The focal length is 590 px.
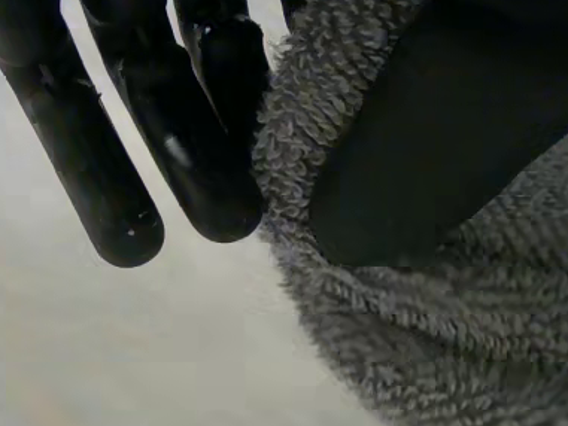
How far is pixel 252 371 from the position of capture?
1.731 ft

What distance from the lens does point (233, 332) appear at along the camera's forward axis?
545mm

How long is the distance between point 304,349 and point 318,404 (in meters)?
0.051

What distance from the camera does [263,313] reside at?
54.9 cm

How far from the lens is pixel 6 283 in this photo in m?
0.601

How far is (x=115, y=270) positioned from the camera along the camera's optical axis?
59.0cm

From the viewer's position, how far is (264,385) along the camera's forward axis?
0.521m

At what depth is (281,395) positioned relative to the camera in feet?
1.690

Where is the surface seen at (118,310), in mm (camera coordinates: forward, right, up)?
(571, -162, -96)

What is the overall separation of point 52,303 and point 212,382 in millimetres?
187

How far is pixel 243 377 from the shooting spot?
526mm

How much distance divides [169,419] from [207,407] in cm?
3.7

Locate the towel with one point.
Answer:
(562, 405)

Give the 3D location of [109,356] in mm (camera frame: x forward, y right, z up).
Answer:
(552, -166, -137)
